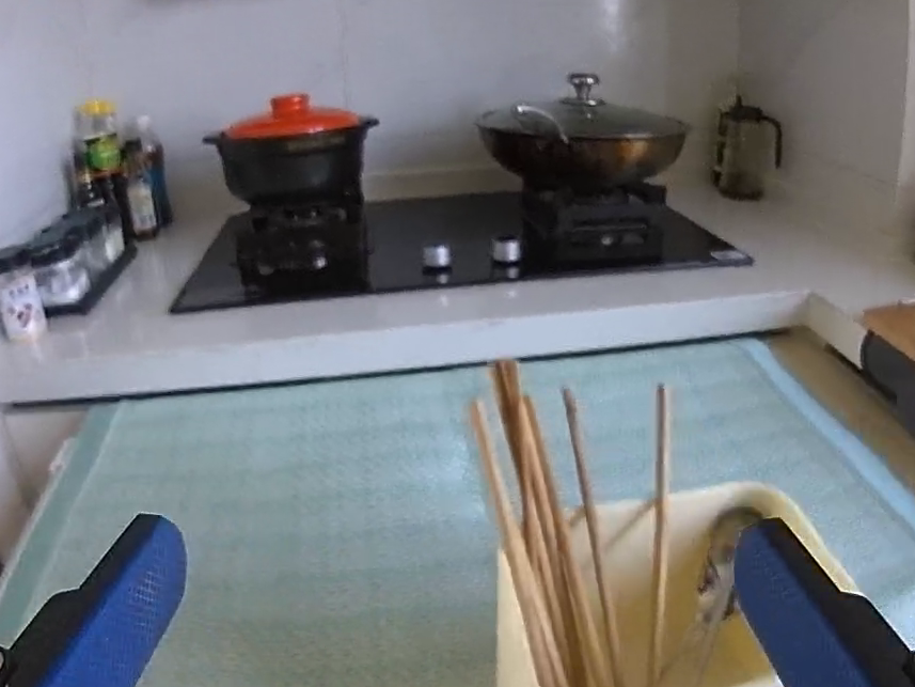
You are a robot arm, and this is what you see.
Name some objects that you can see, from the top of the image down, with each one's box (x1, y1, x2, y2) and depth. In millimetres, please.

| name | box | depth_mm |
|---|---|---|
| black pot | [204, 118, 377, 206] | 853 |
| black gas stove | [171, 185, 752, 313] | 885 |
| spice jar | [86, 201, 125, 266] | 884 |
| spice jar | [61, 208, 111, 279] | 829 |
| spice jar | [29, 227, 91, 309] | 734 |

